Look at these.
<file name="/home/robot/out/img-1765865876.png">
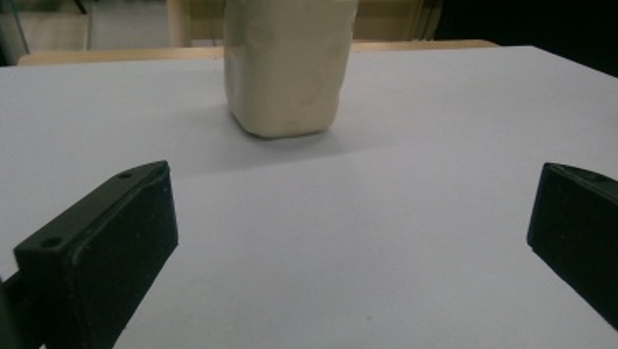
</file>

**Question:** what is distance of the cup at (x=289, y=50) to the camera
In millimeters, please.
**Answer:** The camera is 237 mm from the cup at (x=289, y=50).

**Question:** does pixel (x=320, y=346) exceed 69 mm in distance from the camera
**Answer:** Yes

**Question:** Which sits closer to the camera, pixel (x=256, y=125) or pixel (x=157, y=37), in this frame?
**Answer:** Pixel (x=256, y=125) is nearer.

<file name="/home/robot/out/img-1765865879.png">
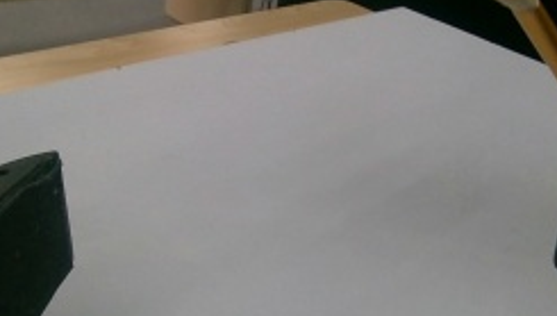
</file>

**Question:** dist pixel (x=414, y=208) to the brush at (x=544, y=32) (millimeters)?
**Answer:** My estimate is 169 mm.

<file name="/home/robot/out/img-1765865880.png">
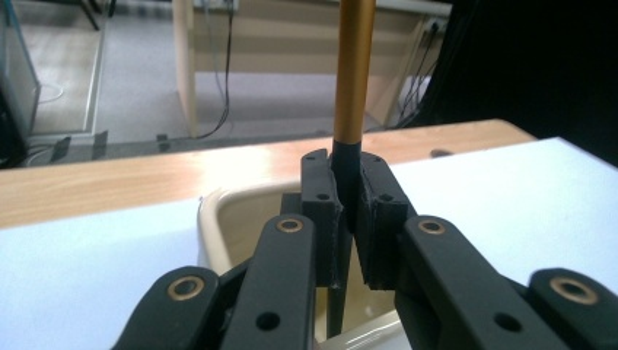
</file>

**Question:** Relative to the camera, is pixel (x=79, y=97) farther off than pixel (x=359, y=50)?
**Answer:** Yes

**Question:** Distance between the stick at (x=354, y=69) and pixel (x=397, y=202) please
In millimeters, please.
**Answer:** That's roughly 37 mm.

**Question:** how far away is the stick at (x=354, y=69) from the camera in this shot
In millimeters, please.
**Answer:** It's about 84 mm away.

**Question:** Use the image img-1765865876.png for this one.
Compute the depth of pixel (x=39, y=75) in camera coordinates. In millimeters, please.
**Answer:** Approximately 337 mm.

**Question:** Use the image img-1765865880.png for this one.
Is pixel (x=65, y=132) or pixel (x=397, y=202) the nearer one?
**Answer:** Should be pixel (x=397, y=202).

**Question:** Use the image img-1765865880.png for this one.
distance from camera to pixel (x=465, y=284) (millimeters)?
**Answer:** Close to 55 mm.

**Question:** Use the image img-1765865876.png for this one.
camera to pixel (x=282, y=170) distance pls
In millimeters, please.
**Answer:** Depth: 258 mm.

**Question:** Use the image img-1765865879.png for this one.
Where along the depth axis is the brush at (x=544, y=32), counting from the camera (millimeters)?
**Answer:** 145 mm, roughly.

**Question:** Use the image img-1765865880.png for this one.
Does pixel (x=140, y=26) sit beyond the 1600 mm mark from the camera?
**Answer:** Yes

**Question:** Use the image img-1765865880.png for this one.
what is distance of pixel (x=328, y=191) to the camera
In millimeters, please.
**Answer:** 85 mm, roughly.

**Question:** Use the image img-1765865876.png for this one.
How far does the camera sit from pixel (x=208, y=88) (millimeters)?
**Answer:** Approximately 353 mm.

